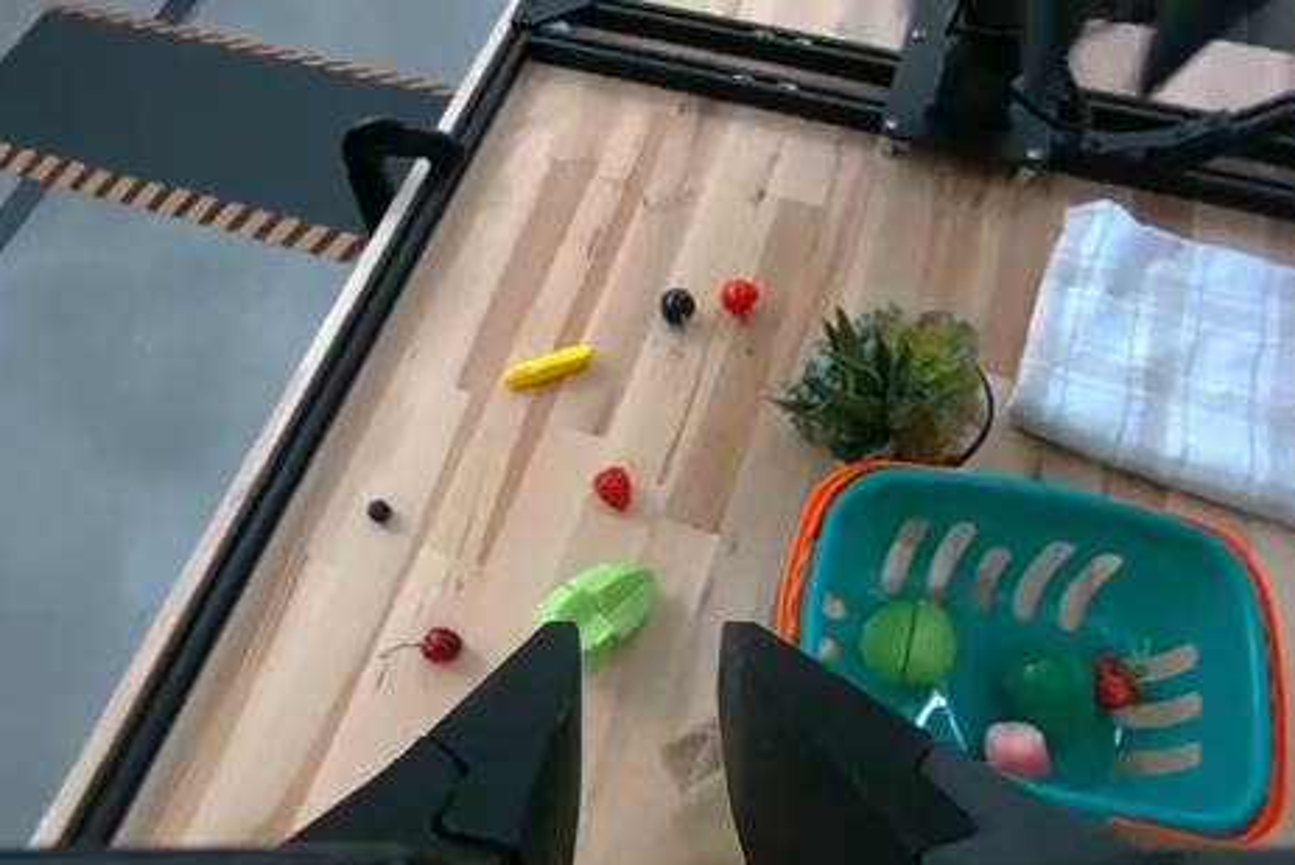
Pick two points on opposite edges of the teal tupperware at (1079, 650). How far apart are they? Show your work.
Real span ≈ 22.8 cm
Endpoints: (805, 573), (1273, 706)
Apparent span = √((1273 − 805)² + (706 − 573)²) = 487 px
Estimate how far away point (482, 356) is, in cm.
64.3
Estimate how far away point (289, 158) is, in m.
1.90
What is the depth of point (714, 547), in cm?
57.6
